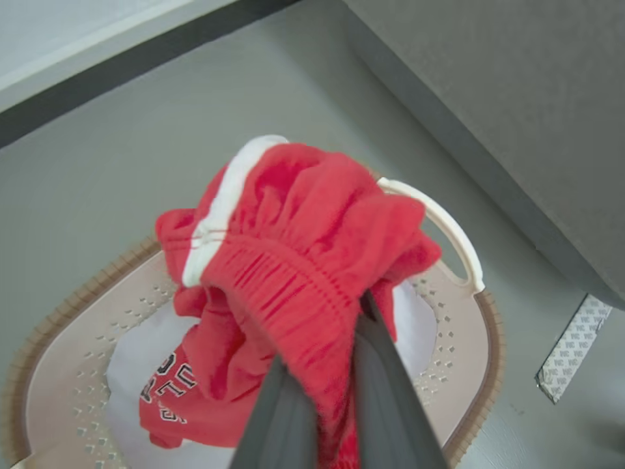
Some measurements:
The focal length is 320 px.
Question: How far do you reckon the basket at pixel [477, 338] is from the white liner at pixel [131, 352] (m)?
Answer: I get 0.273 m.

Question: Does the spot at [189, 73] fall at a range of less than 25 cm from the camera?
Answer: No

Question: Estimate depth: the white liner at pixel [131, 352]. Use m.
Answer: About 0.252 m from the camera.

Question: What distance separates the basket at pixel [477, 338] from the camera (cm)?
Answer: The depth is 23.2 cm.

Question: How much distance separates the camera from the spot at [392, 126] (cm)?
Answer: The camera is 44.8 cm from the spot at [392, 126].

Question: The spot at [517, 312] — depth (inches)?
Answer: 15.4 in.

